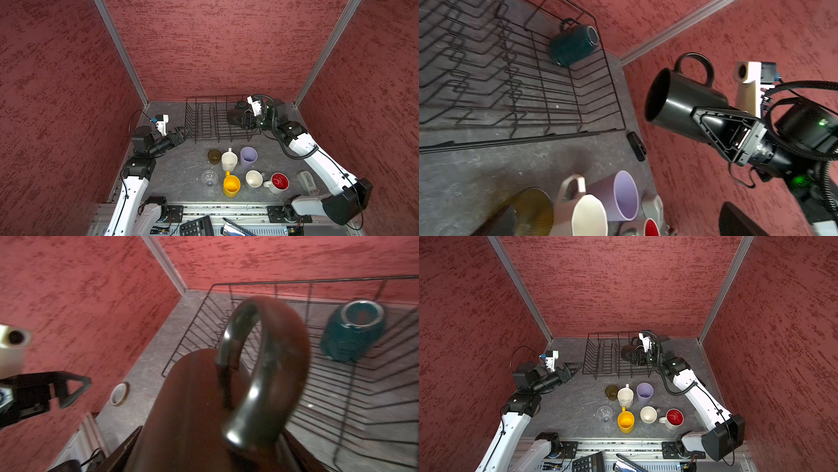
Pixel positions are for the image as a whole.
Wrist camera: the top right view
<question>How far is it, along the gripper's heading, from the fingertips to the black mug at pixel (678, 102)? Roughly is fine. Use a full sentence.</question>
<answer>Looking down the gripper's axis, the fingertips are behind the black mug at pixel (678, 102) by 18 centimeters.</answer>
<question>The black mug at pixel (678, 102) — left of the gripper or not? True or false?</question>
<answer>false</answer>
